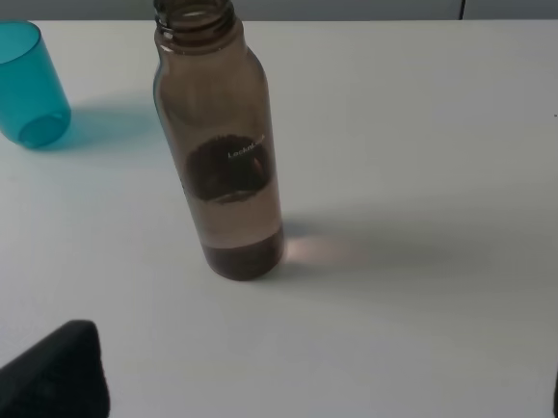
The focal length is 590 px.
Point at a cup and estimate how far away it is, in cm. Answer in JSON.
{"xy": [30, 86], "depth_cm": 52.0}
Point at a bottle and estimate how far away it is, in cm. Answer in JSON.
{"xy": [219, 138], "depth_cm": 34.5}
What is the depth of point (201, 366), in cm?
41.0
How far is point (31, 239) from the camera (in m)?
0.485
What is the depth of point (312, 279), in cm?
45.5
